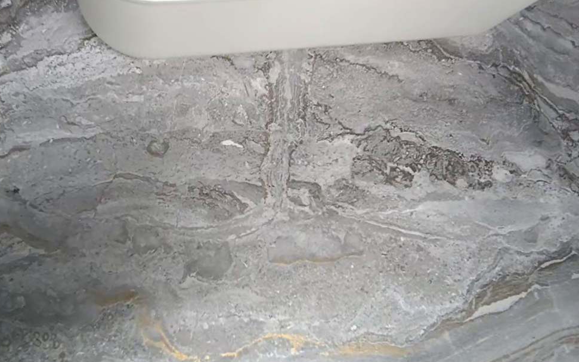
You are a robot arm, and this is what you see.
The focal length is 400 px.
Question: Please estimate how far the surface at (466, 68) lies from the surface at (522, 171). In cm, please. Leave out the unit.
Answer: 8.9

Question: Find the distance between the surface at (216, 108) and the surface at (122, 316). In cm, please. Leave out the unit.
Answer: 14.1

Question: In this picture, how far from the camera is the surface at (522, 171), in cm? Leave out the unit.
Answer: 36.4

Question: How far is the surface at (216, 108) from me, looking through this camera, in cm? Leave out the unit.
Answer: 27.6

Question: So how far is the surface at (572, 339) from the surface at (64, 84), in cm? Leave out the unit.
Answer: 39.9

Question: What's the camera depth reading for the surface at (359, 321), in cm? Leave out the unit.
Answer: 27.9

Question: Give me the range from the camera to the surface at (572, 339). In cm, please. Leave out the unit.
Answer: 34.2

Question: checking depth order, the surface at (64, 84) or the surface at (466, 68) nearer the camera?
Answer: surface at (64, 84)

